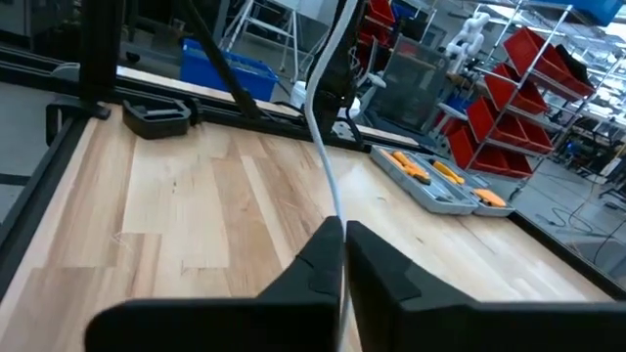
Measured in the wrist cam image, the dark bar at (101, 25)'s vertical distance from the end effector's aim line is 9.5 centimeters up.
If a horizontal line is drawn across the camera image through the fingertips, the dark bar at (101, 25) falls above it.
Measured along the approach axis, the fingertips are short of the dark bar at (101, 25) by 33.2 centimeters.
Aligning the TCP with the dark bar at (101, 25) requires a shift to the left.
